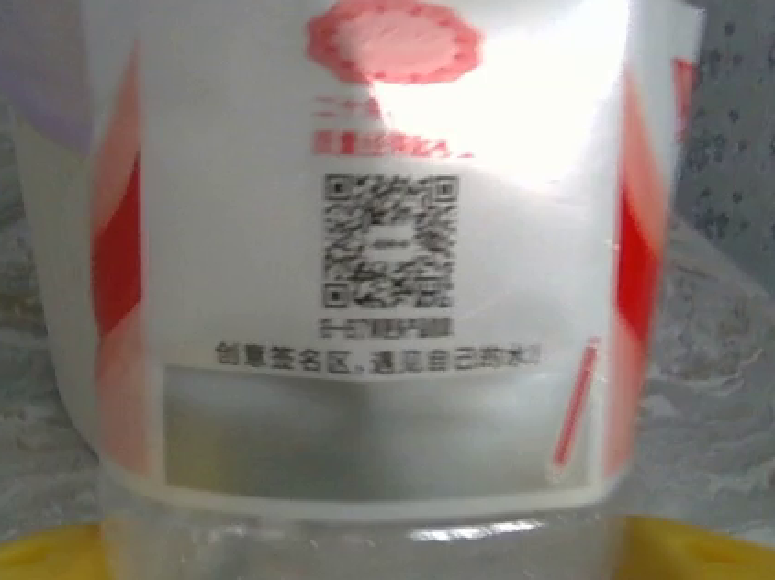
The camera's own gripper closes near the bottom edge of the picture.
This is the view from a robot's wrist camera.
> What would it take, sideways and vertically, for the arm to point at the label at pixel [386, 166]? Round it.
Needs 0 cm right and 5 cm up to point at the label at pixel [386, 166].
